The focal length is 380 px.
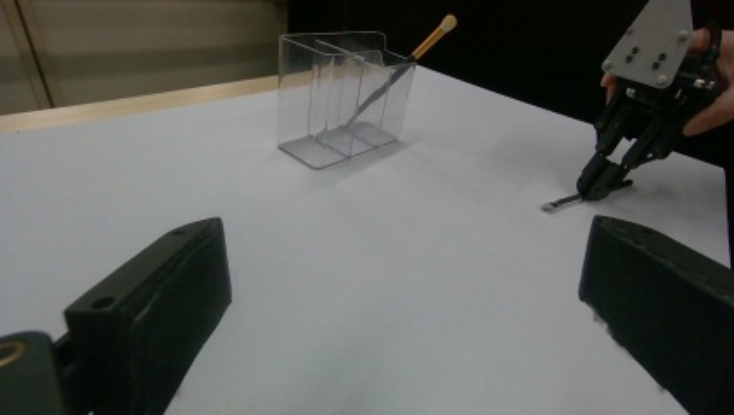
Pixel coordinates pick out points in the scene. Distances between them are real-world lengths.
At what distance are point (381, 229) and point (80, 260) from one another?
0.616ft

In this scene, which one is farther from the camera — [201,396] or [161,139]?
[161,139]

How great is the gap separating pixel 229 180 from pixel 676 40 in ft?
1.198

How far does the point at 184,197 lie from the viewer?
27.5cm

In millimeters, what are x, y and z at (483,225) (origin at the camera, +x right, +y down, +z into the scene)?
(95, 15, 307)

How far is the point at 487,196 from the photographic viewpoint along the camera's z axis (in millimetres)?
347

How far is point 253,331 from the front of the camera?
0.193m

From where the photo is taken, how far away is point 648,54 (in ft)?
0.991

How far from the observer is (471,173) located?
1.244 feet

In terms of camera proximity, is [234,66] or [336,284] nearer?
[336,284]

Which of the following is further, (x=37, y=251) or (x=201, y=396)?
(x=37, y=251)

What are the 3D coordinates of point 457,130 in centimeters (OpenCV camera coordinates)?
(11.3, -9.7, 47.1)

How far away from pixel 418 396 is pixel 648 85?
315mm

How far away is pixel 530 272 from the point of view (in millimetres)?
267

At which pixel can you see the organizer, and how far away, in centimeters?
[347,95], 31.6 centimeters

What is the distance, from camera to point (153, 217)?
252 mm

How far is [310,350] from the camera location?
0.189 metres

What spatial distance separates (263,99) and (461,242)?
304 millimetres
